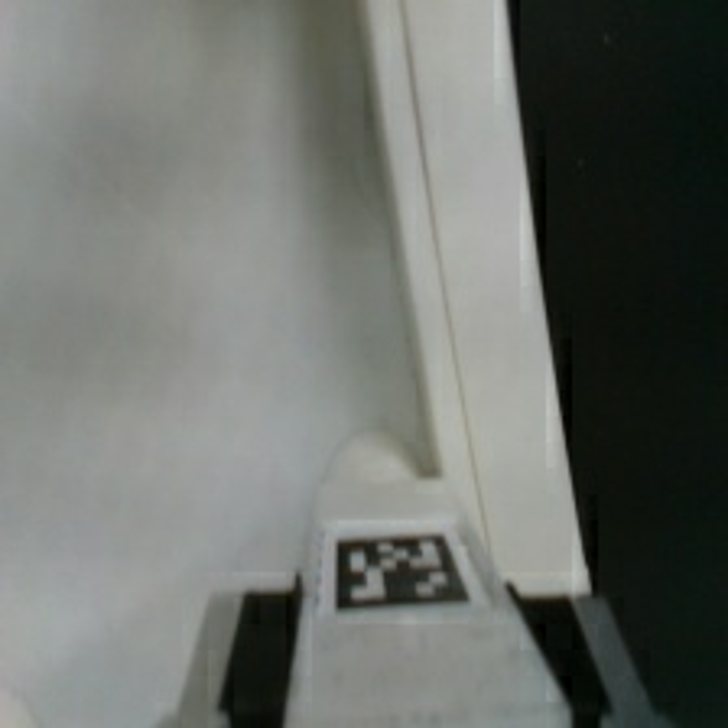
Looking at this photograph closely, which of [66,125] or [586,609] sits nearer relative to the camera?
[586,609]

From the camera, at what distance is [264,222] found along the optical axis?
0.136 m

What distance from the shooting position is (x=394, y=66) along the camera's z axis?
0.109 m

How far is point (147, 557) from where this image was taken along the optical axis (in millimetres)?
143

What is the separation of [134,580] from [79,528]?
17 mm

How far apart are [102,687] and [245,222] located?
3.35 inches

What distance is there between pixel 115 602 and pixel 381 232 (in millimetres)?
94

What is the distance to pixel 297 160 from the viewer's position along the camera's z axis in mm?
135

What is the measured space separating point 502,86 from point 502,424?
42 mm

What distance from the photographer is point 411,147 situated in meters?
0.111

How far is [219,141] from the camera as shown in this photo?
0.133m

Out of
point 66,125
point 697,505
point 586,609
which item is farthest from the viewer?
point 697,505

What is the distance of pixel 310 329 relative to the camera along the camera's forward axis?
140mm

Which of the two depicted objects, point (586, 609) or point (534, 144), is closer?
point (586, 609)

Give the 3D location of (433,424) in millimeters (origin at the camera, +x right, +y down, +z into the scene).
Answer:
(15, 9, 119)

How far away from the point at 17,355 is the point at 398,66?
4.24 inches

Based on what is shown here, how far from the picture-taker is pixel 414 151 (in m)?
0.111

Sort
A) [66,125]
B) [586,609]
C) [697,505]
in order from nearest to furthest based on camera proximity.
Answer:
[586,609] → [66,125] → [697,505]

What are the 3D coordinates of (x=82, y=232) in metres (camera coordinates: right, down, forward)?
(-0.074, -0.018, 0.133)

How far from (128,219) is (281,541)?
0.207ft

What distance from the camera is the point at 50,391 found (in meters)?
0.137

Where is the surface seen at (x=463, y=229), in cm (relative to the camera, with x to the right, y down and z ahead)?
(2.1, -1.6, 11.3)

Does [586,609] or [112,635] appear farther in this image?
[112,635]
